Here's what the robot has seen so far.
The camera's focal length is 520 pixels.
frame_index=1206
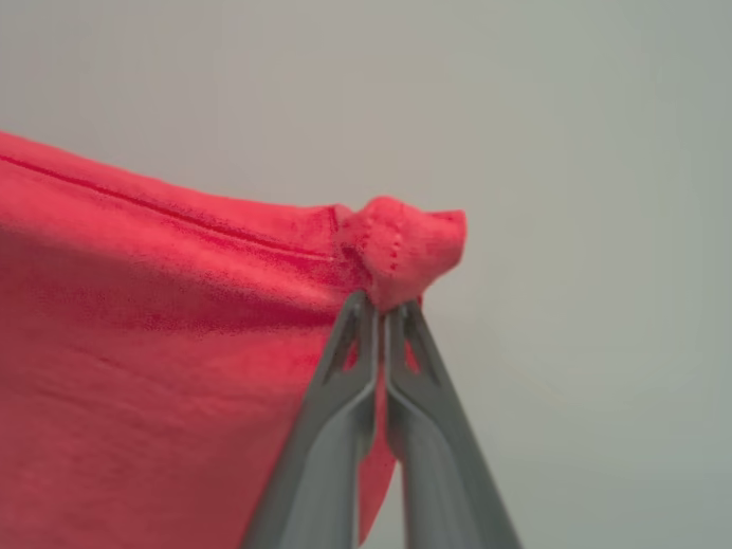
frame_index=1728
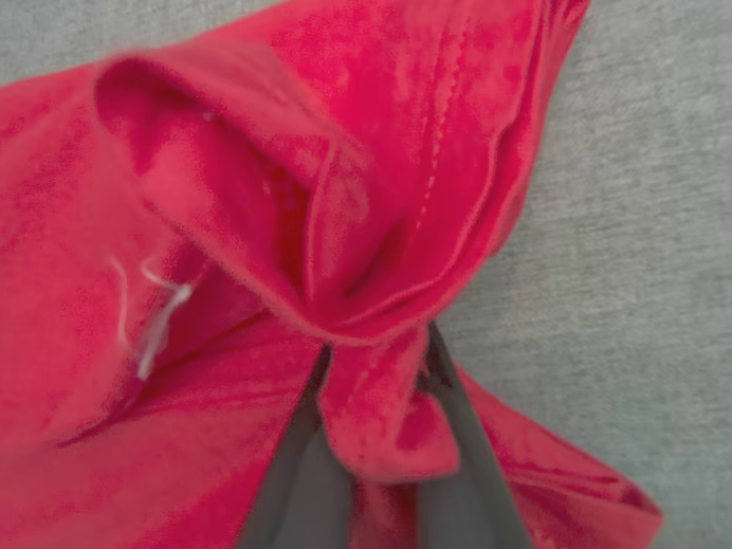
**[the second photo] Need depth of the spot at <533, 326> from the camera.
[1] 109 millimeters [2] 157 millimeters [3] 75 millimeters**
[1]

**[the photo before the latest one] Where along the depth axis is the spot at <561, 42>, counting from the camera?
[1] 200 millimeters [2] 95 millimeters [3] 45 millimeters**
[1]

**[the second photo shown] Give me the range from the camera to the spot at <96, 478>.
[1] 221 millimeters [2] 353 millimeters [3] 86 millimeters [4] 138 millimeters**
[4]

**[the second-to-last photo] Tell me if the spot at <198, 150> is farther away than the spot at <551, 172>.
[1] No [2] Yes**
[2]

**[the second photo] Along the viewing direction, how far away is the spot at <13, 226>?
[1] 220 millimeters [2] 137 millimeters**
[2]

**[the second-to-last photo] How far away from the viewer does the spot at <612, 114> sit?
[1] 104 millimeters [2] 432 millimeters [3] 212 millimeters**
[3]

